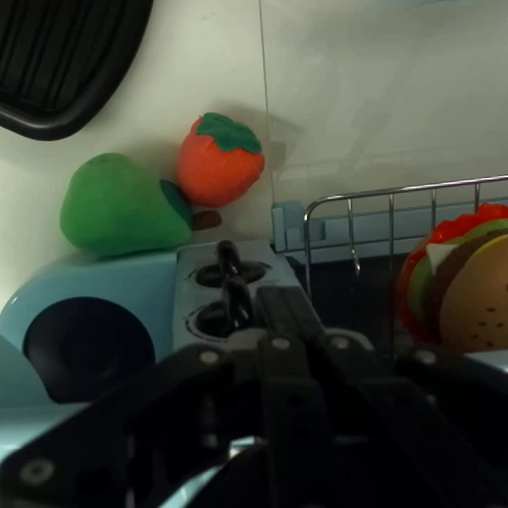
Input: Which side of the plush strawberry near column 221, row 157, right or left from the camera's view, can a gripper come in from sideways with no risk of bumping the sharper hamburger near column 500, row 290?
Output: left
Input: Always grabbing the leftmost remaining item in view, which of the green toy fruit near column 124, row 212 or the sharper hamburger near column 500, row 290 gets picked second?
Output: the sharper hamburger
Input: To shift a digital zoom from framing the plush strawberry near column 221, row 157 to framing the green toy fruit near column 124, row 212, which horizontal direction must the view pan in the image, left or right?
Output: left
